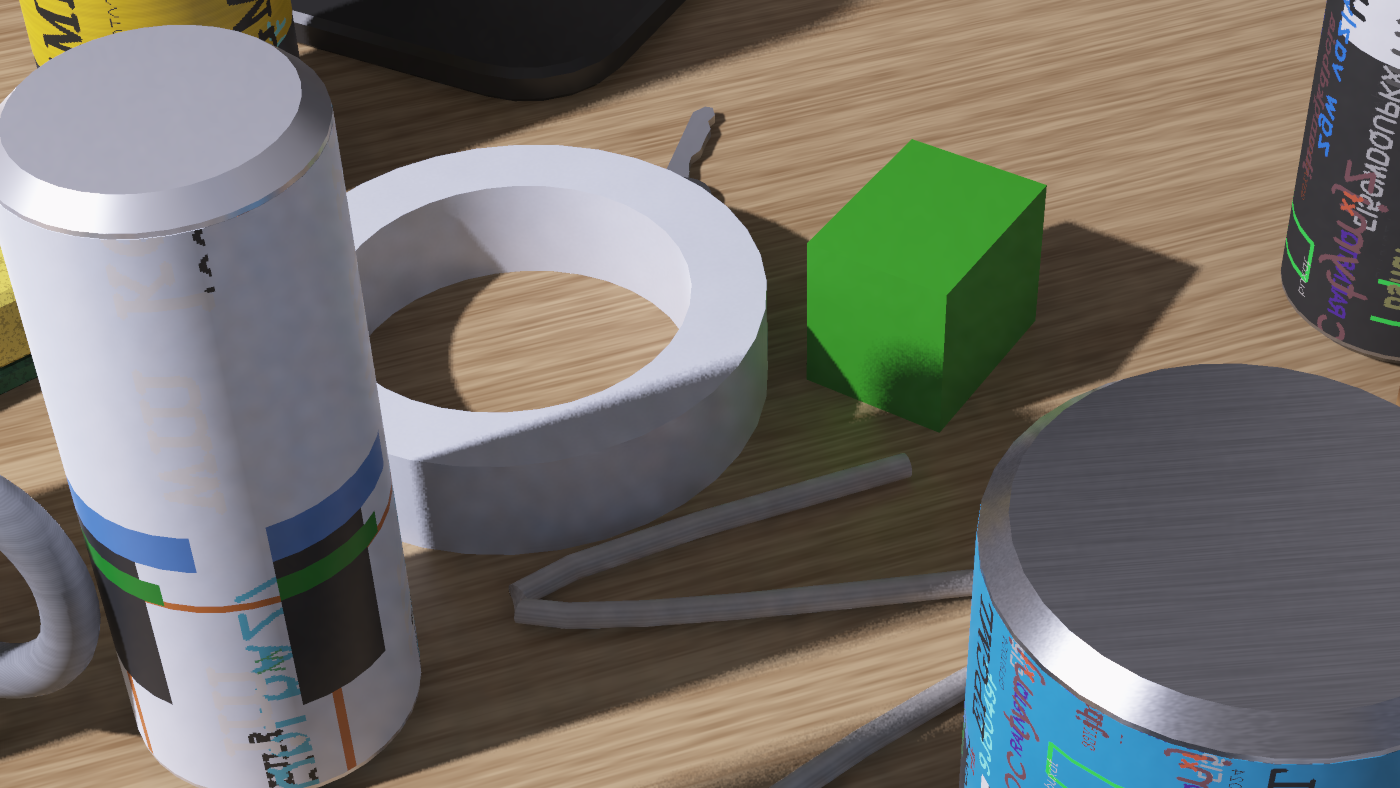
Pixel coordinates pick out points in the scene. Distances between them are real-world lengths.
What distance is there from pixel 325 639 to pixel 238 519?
0.113ft

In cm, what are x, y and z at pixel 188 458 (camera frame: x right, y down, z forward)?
(-7.9, 1.0, 36.1)

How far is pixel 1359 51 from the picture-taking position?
460mm

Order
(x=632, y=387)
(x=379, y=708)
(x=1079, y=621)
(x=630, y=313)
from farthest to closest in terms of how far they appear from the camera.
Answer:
(x=630, y=313) > (x=632, y=387) > (x=379, y=708) > (x=1079, y=621)

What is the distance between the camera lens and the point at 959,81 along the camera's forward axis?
588mm

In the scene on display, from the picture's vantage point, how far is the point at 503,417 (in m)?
0.46

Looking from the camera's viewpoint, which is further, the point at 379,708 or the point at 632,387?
the point at 632,387

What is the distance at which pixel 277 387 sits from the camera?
1.178ft

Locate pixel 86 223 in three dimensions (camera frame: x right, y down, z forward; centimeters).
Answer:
(-8.8, -2.4, 33.3)

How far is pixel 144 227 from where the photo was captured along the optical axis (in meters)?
0.33

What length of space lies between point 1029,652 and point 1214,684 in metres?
0.02

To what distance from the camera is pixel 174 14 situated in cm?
50.9

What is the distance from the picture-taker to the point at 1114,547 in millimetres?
308

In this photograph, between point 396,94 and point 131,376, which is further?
point 396,94

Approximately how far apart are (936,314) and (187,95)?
0.17 meters

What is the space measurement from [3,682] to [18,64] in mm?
243

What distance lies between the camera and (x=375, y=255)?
51.0 cm

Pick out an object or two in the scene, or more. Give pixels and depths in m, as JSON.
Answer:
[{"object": "can", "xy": [214, 397], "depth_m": 0.355}]
